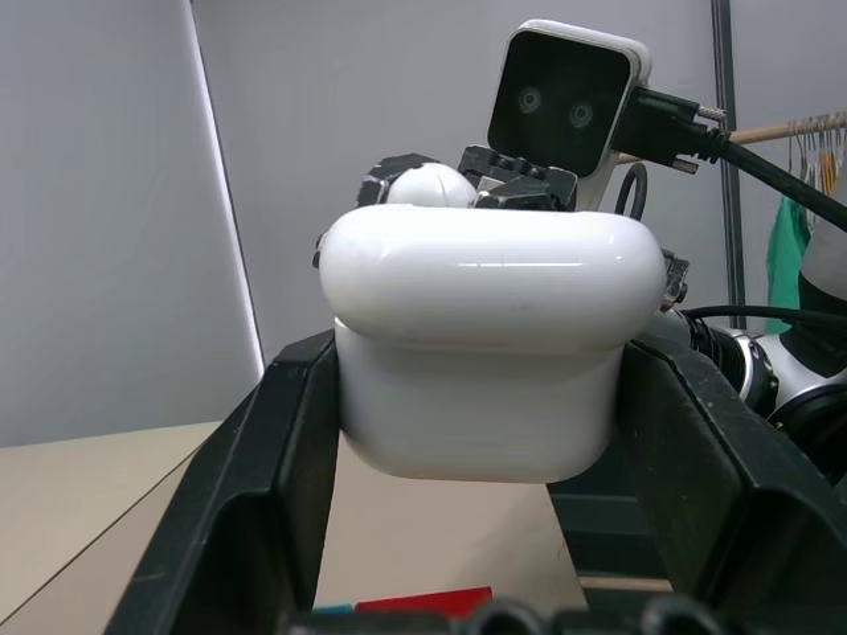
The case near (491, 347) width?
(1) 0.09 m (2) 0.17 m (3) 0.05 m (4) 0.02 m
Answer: (3) 0.05 m
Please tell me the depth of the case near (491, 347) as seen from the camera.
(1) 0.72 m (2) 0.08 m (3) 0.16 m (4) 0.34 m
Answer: (2) 0.08 m
